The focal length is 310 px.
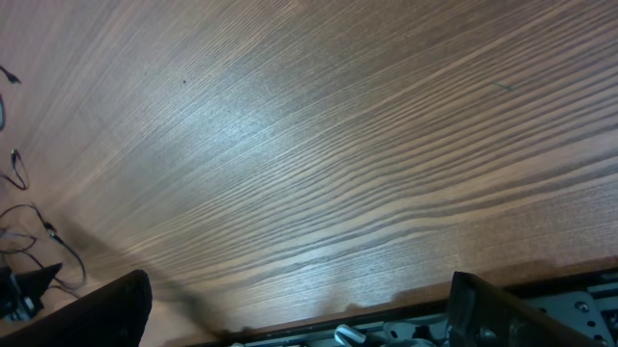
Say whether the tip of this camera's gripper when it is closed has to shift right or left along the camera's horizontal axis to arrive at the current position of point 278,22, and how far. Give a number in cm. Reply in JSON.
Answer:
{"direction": "left", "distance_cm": 2.8}

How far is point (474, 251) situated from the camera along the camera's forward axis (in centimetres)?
32.2

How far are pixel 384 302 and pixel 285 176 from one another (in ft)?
0.649

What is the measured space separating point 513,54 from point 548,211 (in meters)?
0.145

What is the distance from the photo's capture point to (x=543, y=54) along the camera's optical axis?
24.9 centimetres

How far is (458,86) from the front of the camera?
0.280 metres

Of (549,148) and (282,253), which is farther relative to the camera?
(282,253)

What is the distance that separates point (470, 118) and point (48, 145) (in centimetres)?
67.9

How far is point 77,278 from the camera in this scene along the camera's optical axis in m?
0.682

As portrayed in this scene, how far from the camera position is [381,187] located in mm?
340

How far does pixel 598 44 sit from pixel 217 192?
417mm

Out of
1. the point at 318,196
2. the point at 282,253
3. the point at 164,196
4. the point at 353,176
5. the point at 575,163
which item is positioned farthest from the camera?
the point at 164,196

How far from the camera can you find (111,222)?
22.12 inches

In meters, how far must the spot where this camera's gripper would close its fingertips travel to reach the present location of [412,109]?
0.251

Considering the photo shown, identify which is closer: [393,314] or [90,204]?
[393,314]

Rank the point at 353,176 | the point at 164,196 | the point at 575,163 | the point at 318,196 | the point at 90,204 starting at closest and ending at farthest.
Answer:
1. the point at 575,163
2. the point at 353,176
3. the point at 318,196
4. the point at 164,196
5. the point at 90,204

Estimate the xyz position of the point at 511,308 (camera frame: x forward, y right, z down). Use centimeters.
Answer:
(7.1, 4.7, 3.1)

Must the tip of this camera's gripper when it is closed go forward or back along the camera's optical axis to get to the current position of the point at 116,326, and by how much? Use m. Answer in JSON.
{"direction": "back", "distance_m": 0.017}

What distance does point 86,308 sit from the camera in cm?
6.8

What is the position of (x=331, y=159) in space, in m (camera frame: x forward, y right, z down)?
(0.353, 0.029, -0.015)

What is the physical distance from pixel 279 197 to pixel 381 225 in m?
0.130

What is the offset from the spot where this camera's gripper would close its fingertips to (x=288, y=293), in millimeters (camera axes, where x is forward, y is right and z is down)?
(350, -25, 137)

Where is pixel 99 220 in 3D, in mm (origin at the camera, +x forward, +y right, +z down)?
(575, -381, 88)

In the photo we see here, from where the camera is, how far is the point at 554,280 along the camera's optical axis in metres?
0.300

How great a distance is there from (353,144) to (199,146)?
8.43 inches

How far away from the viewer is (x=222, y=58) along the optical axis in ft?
1.203

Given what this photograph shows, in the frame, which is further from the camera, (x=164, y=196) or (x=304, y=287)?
(x=164, y=196)
